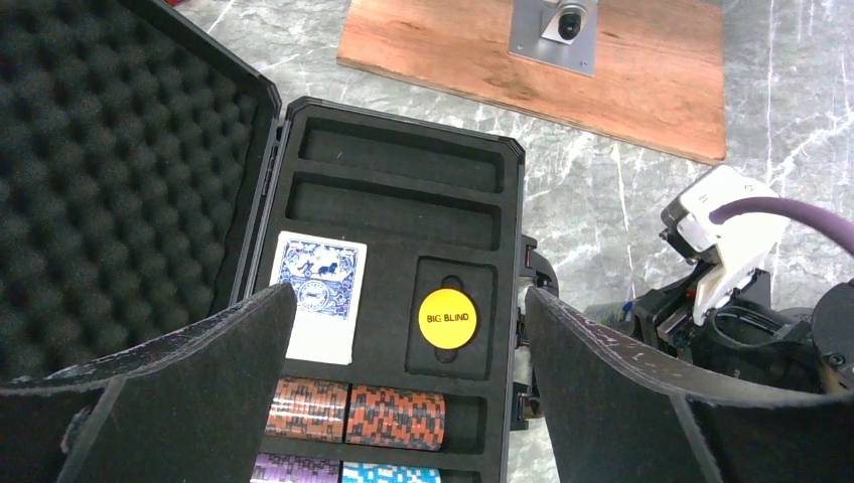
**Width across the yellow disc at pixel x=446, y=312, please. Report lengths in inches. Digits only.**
1.9

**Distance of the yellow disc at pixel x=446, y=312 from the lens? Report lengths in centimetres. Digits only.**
35.2

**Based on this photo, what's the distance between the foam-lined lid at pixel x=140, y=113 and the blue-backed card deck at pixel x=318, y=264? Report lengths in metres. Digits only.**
0.154

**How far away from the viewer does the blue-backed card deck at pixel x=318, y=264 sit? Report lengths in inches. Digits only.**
12.7

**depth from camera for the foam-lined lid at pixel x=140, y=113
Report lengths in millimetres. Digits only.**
285

